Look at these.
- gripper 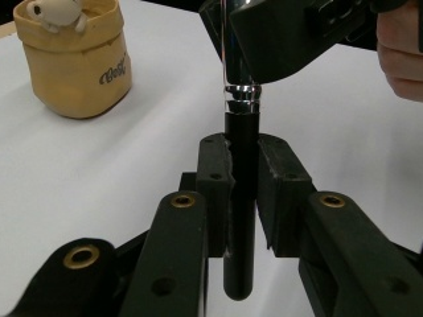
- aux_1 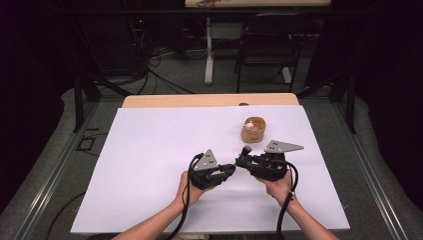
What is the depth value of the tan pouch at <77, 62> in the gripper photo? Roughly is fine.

21 cm

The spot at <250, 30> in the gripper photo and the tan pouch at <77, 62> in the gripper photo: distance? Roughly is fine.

18 cm

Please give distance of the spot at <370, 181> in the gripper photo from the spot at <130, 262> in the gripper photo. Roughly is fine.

20 cm

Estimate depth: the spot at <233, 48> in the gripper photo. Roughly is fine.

8 cm

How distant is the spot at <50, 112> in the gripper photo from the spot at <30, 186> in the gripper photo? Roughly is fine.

8 cm

